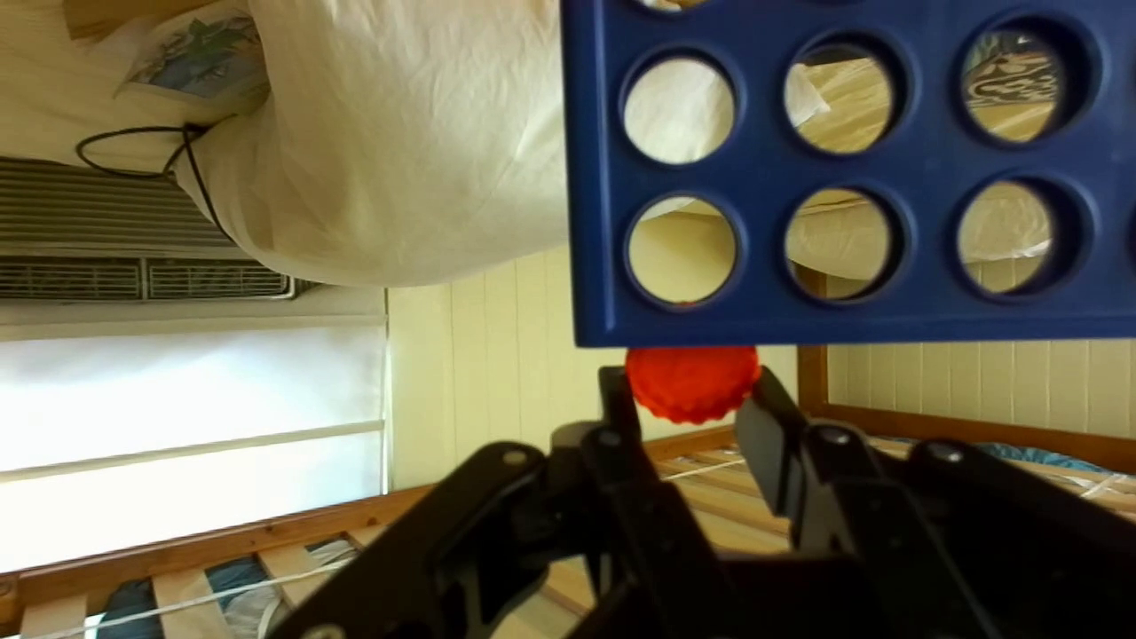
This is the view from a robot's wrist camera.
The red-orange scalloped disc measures 0.018 metres across.
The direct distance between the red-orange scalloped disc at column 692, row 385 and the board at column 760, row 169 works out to 0.052 metres.
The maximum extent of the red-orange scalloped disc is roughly 0.030 metres.
